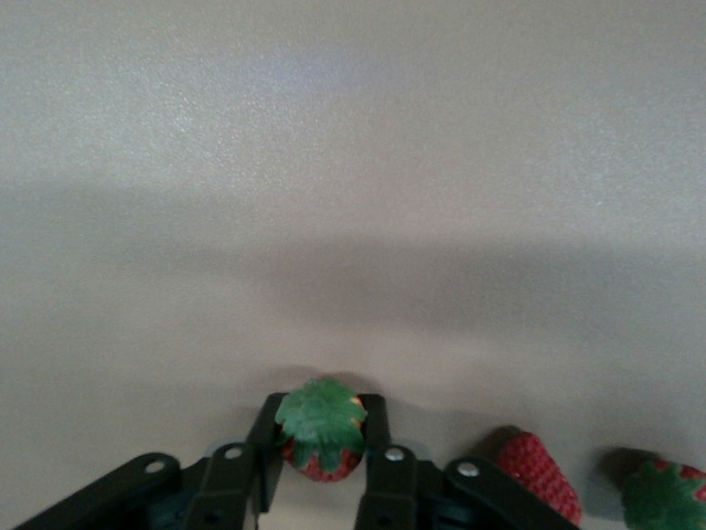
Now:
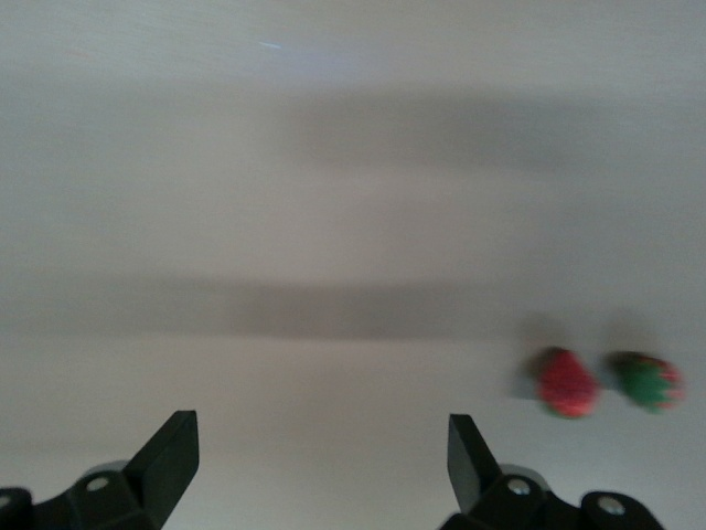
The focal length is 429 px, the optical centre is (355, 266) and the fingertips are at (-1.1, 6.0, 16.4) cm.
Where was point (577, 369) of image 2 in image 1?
[537, 455]
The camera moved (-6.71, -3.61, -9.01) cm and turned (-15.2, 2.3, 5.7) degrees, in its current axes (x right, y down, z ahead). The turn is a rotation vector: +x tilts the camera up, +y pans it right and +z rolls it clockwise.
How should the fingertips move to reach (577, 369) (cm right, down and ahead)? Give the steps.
Same point in image 1: (537, 455)
Lens distortion: small
Without the rotation = (537, 455) rotated by (15.2, -2.3, -5.7) degrees = (516, 313)
Parallax in x = 516 - 577 = -61 px
Pixels from centre = 516 - 355 = 161 px
Depth = (focal length × move right - pixels from centre × move ahead) / parallax = (429 × (-6.71) - 161 × (-9.01)) / (-61) = (-2878.59 - (-1450.61)) / (-61) = -1427.98 / (-61) = 23.4 cm
Right of the camera = (x - centre x) × depth / focal length = (577 - 355) × 23.4 / 429 = 12.1 cm
Down from the camera = (y - centre y) × depth / focal length = (369 - 266) × 23.4 / 429 = 5.6 cm
From the fingertips = (right, down, depth) - fingertips = (12.1, 5.6, 23.4) - (-1.1, 6.0, 16.4) = (13.2, -0.4, 7.0) cm
Between the fingers? no
